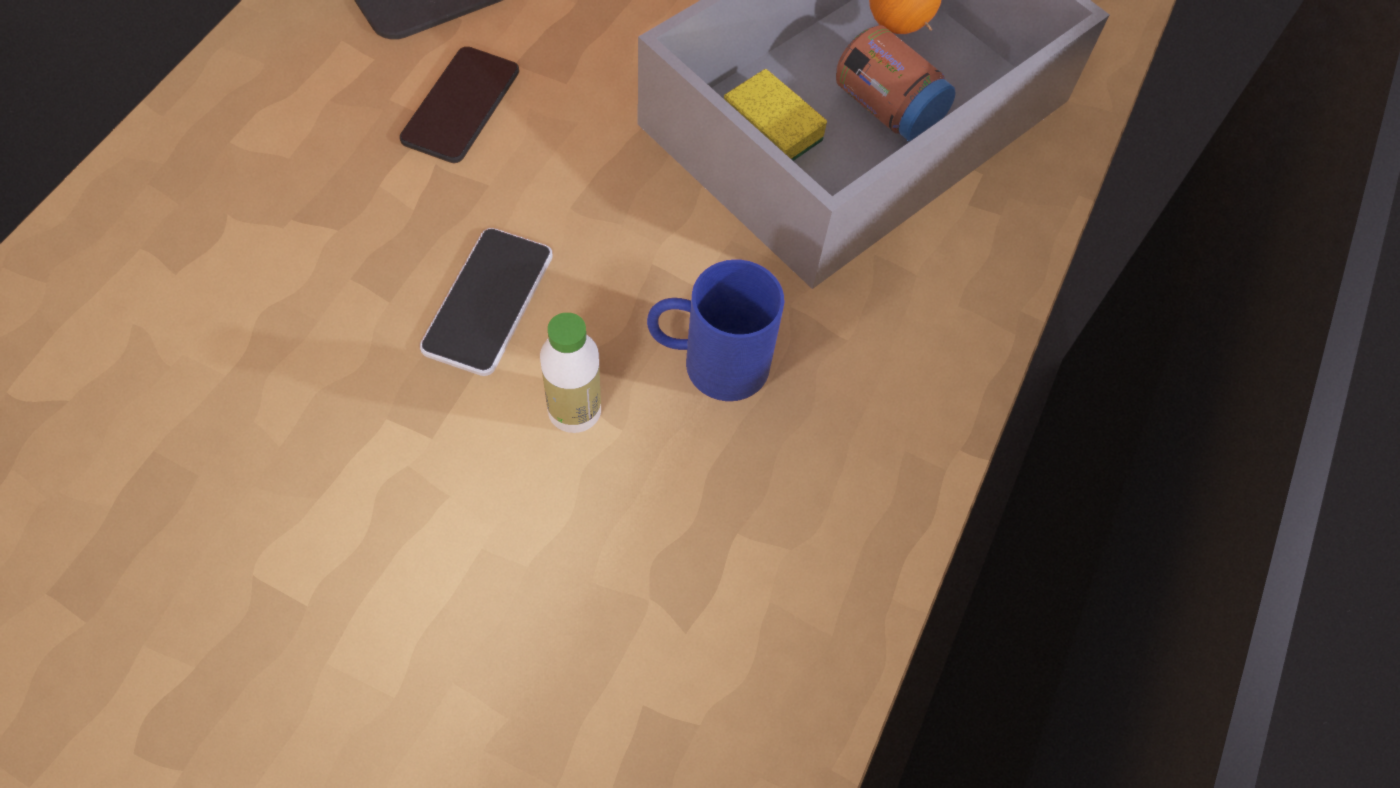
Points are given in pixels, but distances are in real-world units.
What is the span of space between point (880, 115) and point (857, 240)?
159 mm

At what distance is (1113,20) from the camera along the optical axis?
126.7 cm

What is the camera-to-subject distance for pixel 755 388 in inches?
39.69

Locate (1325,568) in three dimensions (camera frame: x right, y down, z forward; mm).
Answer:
(1078, 301, 1948)

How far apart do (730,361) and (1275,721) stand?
4.485ft

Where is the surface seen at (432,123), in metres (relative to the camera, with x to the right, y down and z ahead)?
(-0.269, -0.272, 1.135)

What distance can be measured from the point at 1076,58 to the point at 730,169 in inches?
14.66

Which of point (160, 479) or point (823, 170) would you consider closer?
point (160, 479)

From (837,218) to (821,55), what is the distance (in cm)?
30.8

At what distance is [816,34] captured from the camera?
4.031 ft

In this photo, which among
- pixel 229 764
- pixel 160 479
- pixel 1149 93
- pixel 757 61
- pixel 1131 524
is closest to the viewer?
pixel 229 764

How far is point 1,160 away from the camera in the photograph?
2.206 m

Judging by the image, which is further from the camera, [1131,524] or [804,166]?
[804,166]

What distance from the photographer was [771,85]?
1150 millimetres

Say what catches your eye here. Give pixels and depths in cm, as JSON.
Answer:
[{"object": "phone", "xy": [459, 104], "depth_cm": 114.8}, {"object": "sponge", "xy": [778, 113], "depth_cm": 113.3}]

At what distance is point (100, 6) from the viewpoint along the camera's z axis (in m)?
2.410

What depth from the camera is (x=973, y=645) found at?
1.627 meters

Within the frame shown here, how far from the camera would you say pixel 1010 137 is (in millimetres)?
1160
